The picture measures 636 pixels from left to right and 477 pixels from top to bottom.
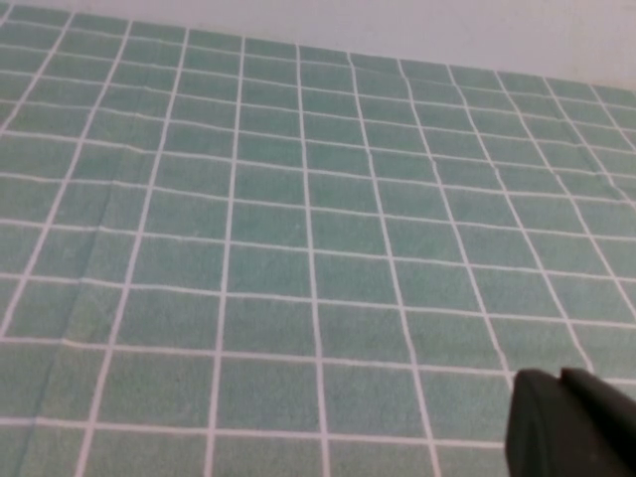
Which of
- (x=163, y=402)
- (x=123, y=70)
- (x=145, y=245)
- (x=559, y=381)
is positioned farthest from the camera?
(x=123, y=70)

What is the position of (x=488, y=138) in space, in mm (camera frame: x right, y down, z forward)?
(138, -83, 469)

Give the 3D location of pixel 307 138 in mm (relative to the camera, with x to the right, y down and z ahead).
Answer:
(-2, -76, 425)

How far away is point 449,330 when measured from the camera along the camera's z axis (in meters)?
0.314

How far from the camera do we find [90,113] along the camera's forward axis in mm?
400

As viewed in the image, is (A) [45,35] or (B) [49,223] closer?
(B) [49,223]

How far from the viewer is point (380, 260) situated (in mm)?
343

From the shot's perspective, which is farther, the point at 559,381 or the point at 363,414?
the point at 363,414

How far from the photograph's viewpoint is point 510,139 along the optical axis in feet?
1.552

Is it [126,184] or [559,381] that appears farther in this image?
[126,184]

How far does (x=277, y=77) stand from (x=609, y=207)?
267 millimetres

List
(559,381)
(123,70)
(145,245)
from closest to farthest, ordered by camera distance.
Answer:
(559,381)
(145,245)
(123,70)

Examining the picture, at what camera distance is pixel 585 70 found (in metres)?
0.569

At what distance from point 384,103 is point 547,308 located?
218 mm

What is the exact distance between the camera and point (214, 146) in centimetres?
39.7

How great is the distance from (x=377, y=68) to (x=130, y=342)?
35.0 centimetres

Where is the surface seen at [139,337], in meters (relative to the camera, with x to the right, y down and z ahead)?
(-0.078, 0.042, 0.276)

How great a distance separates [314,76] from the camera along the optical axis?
1.627 feet

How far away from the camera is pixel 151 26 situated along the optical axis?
510 millimetres

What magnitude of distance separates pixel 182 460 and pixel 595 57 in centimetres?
52.0

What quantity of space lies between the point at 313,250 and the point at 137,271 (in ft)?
0.316

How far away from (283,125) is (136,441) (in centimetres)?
25.8

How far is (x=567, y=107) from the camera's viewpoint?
1.738 feet
